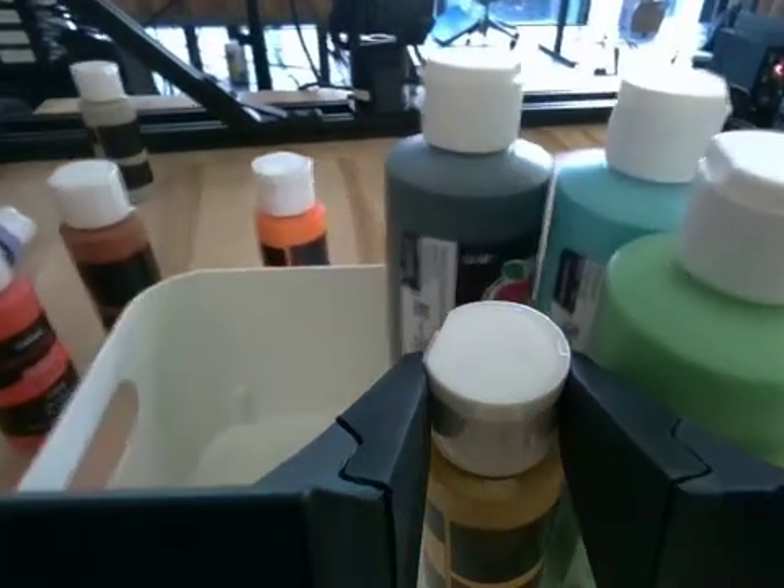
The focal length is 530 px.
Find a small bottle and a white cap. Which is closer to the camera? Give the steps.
Small bottle: pixel (102, 227), depth ~ 23.4 cm
White cap: pixel (497, 360), depth ~ 9.3 cm
Comparison: 9.3 < 23.4
Closer to the camera: white cap
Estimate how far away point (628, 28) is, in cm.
463.1
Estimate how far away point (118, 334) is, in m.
0.165
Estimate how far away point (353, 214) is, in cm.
41.3
